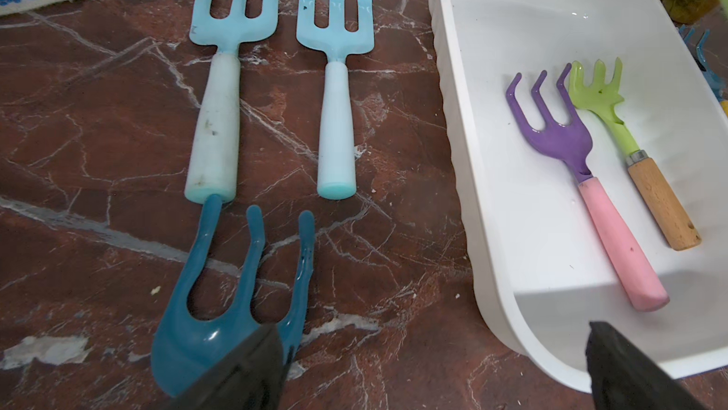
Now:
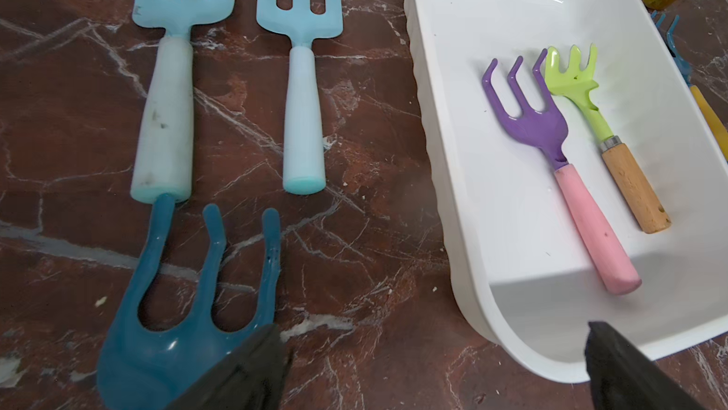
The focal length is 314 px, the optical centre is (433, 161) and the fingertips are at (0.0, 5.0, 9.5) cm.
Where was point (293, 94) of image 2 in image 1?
[328, 105]
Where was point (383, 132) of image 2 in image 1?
[410, 142]
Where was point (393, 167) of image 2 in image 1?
[419, 176]
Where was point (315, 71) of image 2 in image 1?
[348, 84]
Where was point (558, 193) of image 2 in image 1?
[581, 206]
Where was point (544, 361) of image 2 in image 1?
[567, 369]
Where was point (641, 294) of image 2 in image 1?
[669, 311]
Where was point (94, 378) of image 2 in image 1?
[148, 359]
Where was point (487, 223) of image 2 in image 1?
[510, 233]
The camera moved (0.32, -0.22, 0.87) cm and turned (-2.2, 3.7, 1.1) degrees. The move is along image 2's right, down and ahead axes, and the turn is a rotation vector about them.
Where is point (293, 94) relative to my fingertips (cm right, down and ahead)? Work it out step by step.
Match in image 1: (328, 105)
Lens distortion: small
Corrected for the turn = (328, 105) rotated by (2.2, -3.7, -1.1) degrees = (303, 93)
Shift in x = 303 − 293 = 10 px
Pixels from centre = 303 − 433 = -130 px
Depth = (focal length × move right − pixels from centre × move ahead) / shift = (314 × 0.32 − (-130) × 0.87) / 10 = (100.48 − (-113.1)) / 10 = 213.58 / 10 = 21.4 cm
Right of the camera ≈ -9.5 cm
Down from the camera ≈ -4.3 cm
From the fingertips = (right, down, depth) − fingertips = (-9.5, -4.3, 21.4) − (0.0, 5.0, 9.5) = (-9.5, -9.3, 11.9) cm
Is that point where the fingertips would close? no
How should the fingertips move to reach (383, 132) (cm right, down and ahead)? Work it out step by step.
Match in image 1: (410, 142)
Lens distortion: small
Corrected for the turn = (410, 142) rotated by (2.2, -3.7, -1.1) degrees = (389, 130)
Shift in x = 389 − 383 = 6 px, too small to triangulate
Depth ≈ 24.7 cm
Right of the camera ≈ -3.9 cm
Down from the camera ≈ -2.1 cm
From the fingertips = (right, down, depth) − fingertips = (-3.9, -2.1, 24.7) − (0.0, 5.0, 9.5) = (-3.9, -7.1, 15.2) cm
Is that point where the fingertips would close? no
